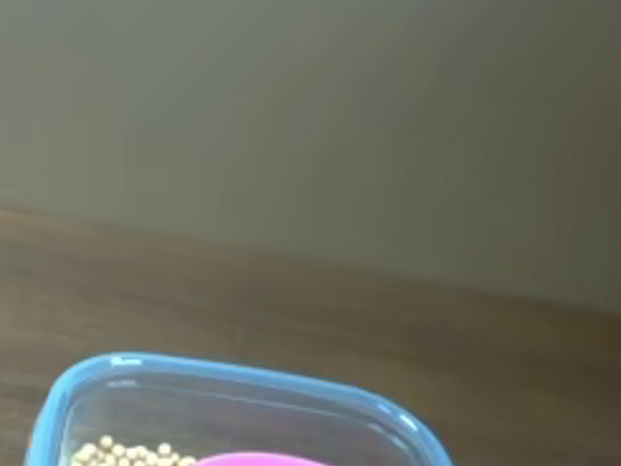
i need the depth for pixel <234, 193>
Around 0.631 metres

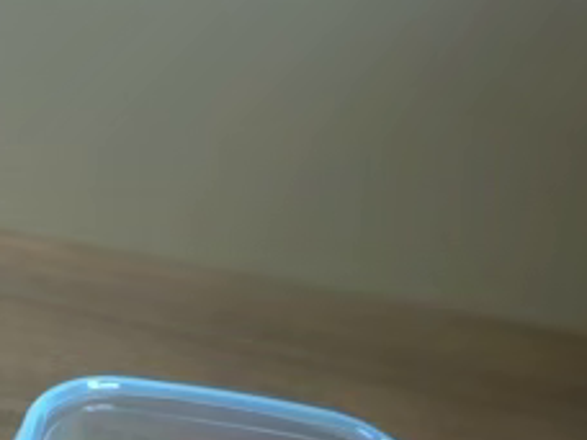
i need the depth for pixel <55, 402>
Around 0.309 metres

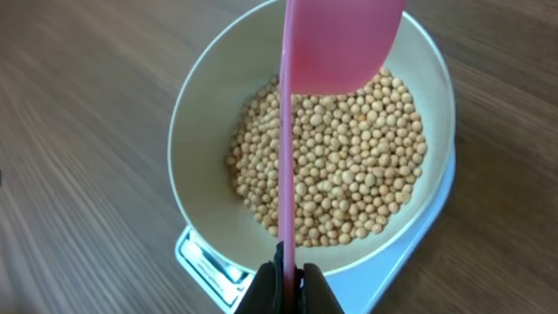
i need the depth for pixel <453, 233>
Around 0.267 metres

